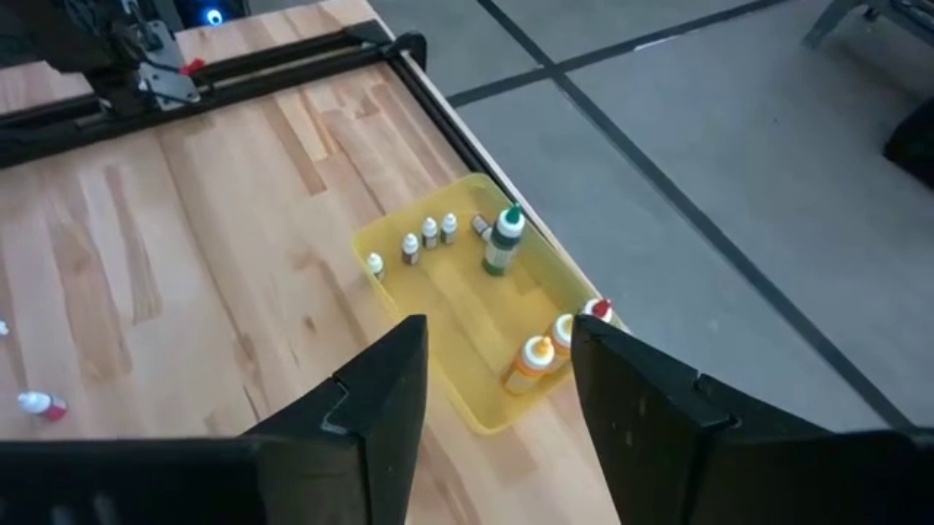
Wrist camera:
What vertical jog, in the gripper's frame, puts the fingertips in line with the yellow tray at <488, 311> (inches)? 7.8 inches down
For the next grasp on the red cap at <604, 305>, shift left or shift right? right
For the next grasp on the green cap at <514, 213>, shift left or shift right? right
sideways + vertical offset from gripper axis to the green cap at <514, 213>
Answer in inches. 1.7 inches right, 3.0 inches down
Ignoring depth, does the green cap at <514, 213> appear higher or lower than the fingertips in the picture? higher
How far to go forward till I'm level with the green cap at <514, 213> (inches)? 15.3 inches
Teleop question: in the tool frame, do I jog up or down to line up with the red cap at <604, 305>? down
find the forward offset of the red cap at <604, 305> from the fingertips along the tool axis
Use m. 0.315 metres
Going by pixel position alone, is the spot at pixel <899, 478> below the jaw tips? yes
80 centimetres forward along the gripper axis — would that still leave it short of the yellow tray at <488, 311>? no
